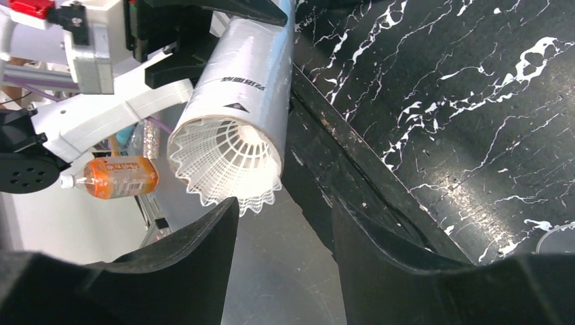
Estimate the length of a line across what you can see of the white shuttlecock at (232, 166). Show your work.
True size ≈ 6.0 cm
Opposite edges: (174, 151), (279, 178)
Size in the image = √((279 − 174)² + (178 − 151)²) = 108 px
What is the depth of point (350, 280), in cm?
10.6
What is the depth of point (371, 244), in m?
0.085
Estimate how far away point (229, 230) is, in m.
0.127
